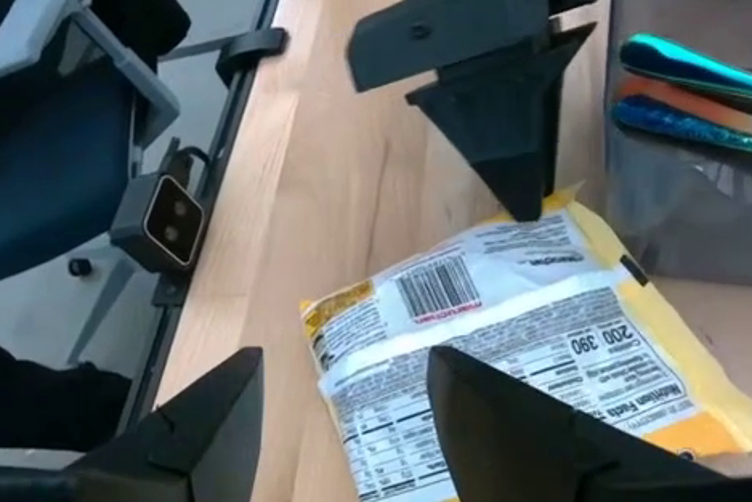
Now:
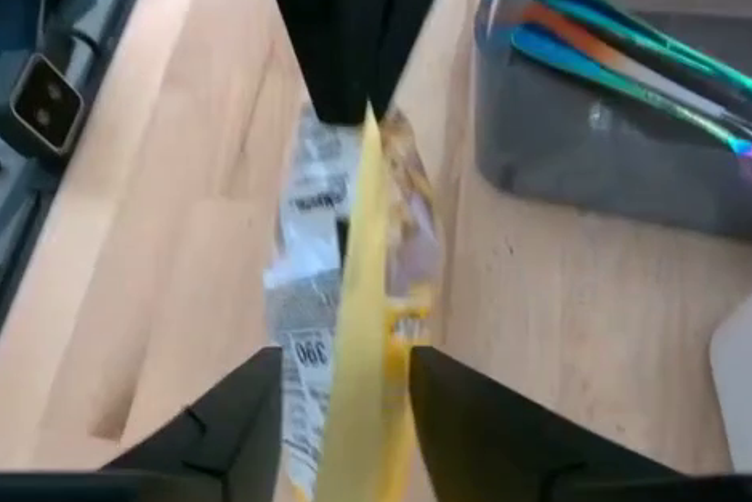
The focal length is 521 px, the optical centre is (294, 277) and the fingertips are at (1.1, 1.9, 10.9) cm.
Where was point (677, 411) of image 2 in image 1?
out of view
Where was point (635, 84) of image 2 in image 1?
out of view
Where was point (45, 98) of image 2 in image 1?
[172, 215]
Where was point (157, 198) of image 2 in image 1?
[287, 302]
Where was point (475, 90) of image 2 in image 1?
[604, 171]
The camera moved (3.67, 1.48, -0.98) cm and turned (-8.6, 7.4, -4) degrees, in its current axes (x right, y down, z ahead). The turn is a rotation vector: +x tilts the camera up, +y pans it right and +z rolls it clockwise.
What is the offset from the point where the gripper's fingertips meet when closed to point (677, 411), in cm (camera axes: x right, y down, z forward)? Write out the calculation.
Match in image 1: out of view, so can't triangulate
Estimated depth: about 19.6 cm
Right of the camera: about 14.6 cm
Down from the camera: about 5.1 cm
Offset = (right, down, depth) - fingertips = (14.6, 5.1, 19.6) - (1.1, 1.9, 10.9) = (13.5, 3.2, 8.7) cm
Would closing now pinch that exact spot? no
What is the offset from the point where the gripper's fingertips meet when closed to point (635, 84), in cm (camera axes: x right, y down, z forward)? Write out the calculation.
Match in image 1: out of view, so can't triangulate
Estimated depth: about 24.5 cm
Right of the camera: about 16.3 cm
Down from the camera: about -9.2 cm
Offset = (right, down, depth) - fingertips = (16.3, -9.2, 24.5) - (1.1, 1.9, 10.9) = (15.2, -11.1, 13.6) cm
Would closing now pinch that exact spot? no
